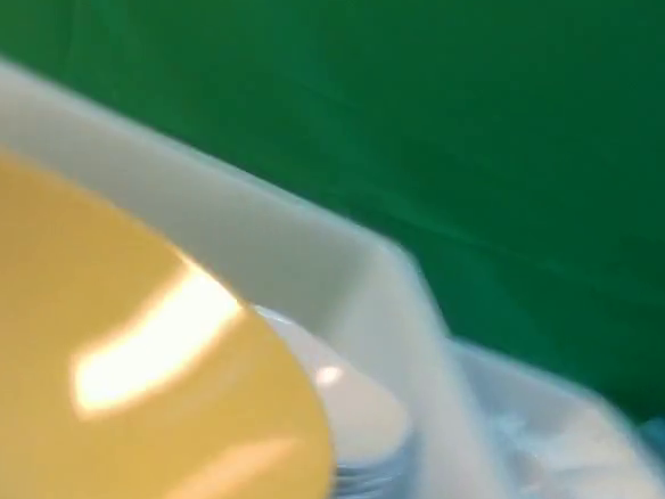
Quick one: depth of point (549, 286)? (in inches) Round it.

about 30 inches

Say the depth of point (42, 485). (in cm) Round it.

about 34 centimeters

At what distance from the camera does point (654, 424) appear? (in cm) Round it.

about 83 centimeters

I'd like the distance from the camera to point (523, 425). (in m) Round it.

about 0.76 meters

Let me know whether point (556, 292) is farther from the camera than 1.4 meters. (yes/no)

no

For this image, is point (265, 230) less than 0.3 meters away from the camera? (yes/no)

no

